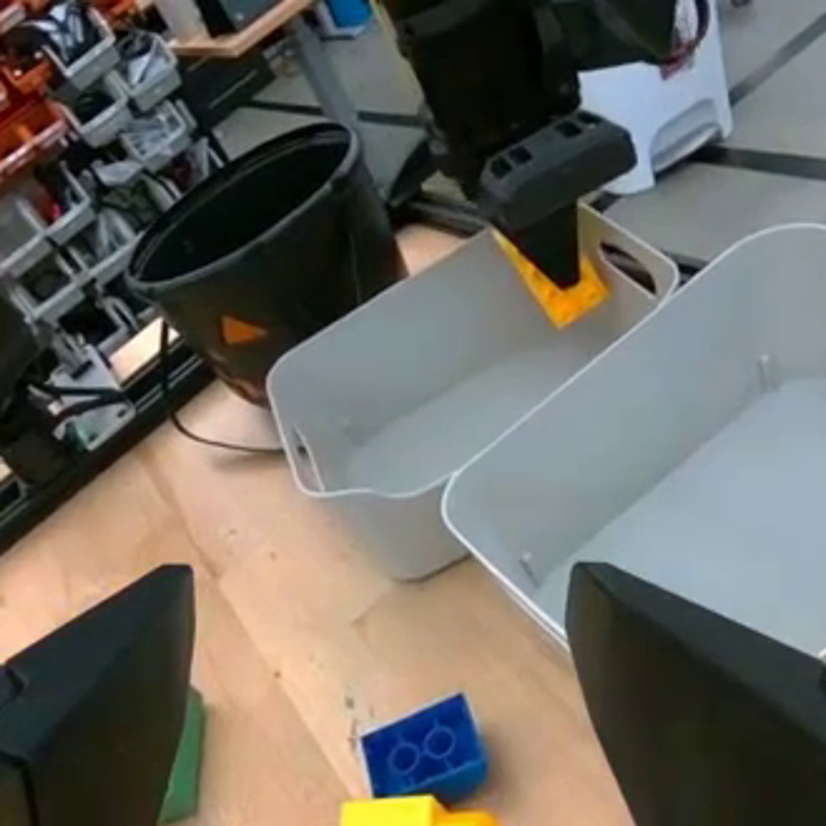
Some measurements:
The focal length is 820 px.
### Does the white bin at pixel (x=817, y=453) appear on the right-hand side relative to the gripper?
Yes

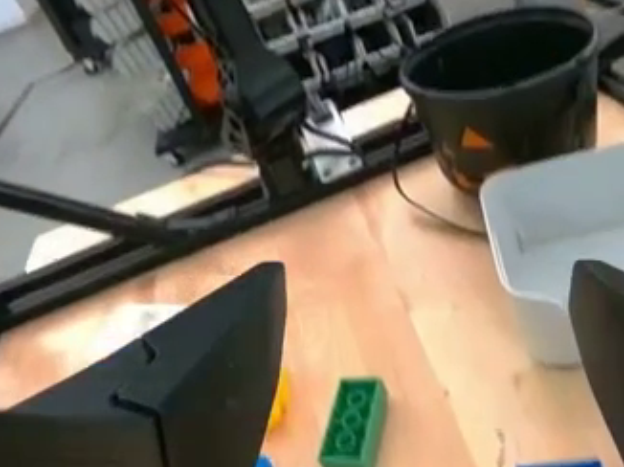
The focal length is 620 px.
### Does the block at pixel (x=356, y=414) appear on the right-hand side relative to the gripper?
No

